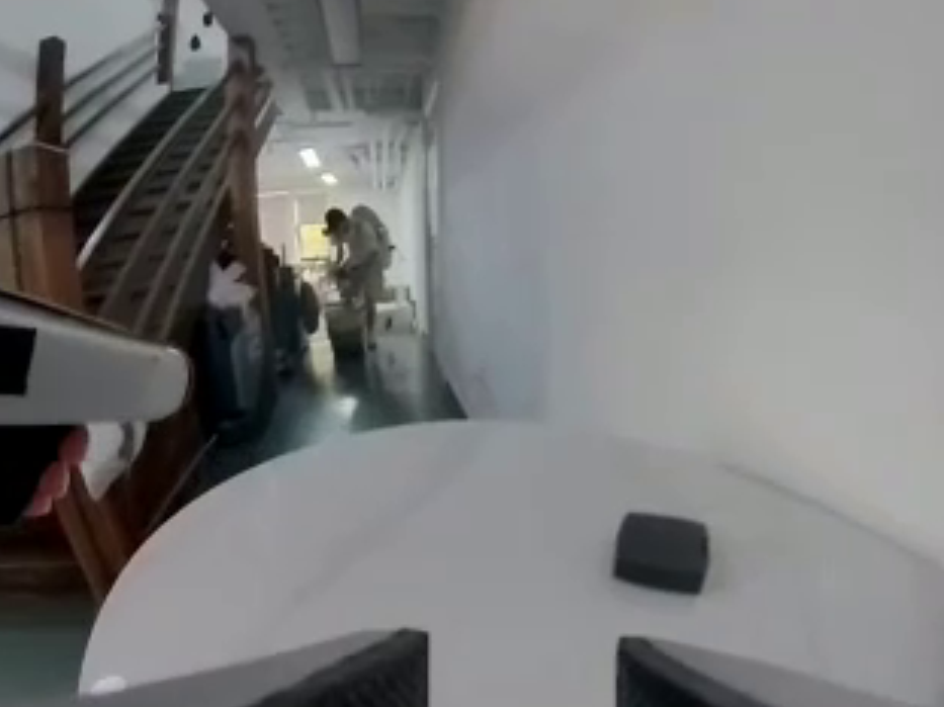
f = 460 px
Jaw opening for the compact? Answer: Approx. 6.4 cm.
